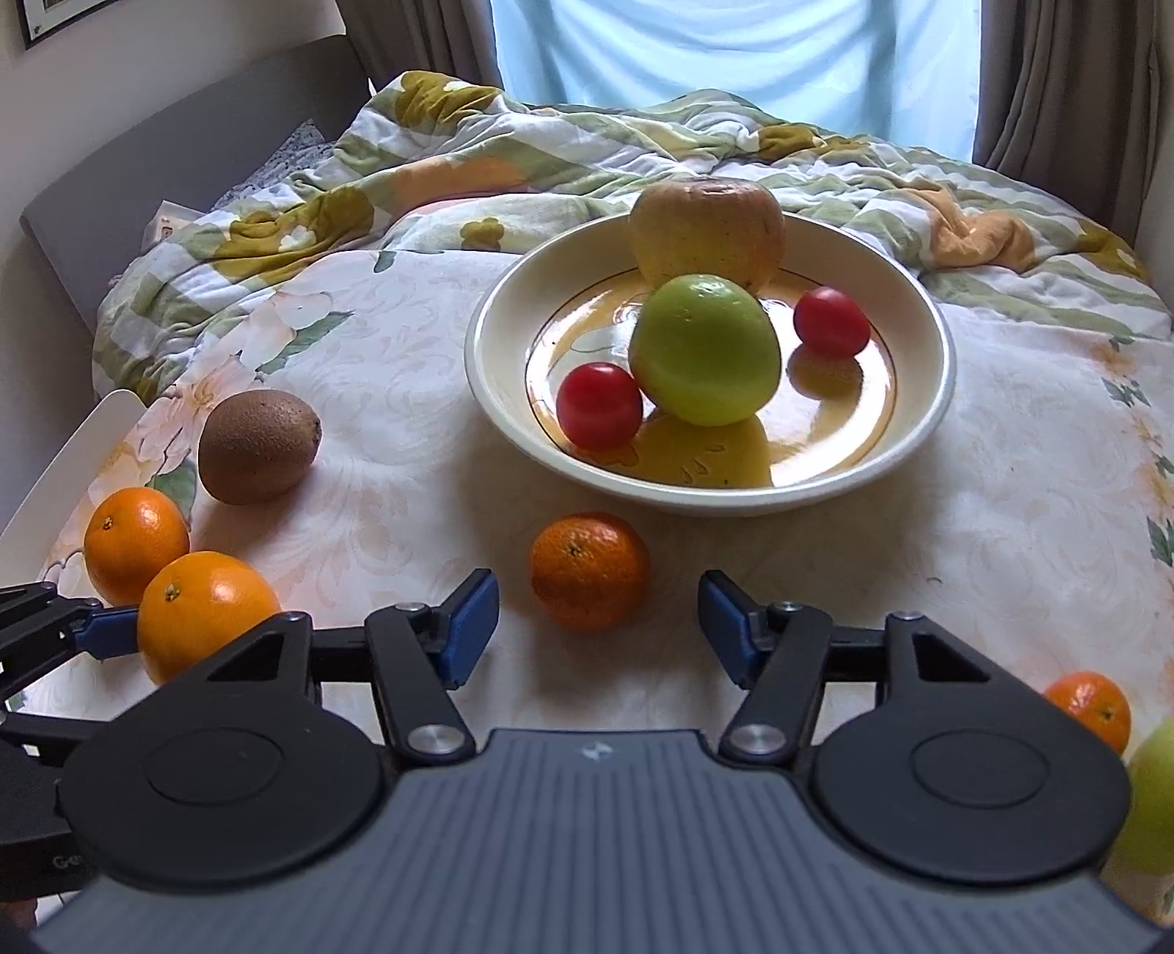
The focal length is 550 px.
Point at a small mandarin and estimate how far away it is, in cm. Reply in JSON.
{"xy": [589, 571], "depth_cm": 14.7}
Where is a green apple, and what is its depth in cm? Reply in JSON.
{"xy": [705, 351], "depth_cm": 17.2}
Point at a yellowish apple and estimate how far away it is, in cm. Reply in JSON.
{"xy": [709, 232], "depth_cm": 20.7}
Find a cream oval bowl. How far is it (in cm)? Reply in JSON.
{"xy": [932, 412], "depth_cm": 15.5}
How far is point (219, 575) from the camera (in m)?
0.140
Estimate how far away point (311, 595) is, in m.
0.180
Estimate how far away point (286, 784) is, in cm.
4.3
